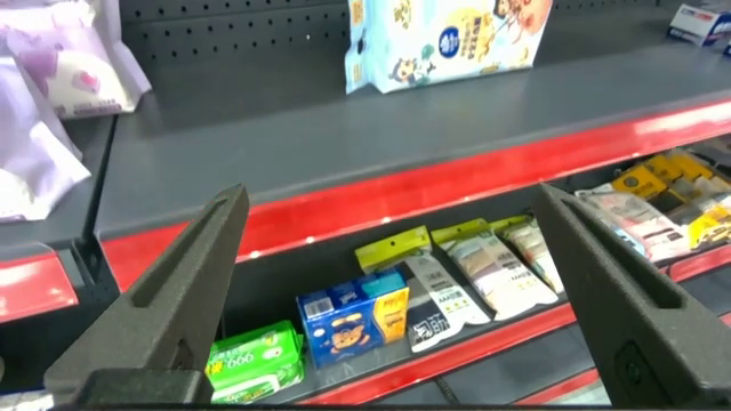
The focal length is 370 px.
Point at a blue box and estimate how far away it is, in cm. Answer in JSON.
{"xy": [351, 313], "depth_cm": 53.9}
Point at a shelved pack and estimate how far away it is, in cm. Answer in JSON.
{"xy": [446, 309], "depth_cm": 64.6}
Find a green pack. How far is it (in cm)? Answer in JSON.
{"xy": [255, 367], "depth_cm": 51.9}
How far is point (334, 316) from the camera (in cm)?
53.0
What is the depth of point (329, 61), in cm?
49.1
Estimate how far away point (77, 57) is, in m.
0.342
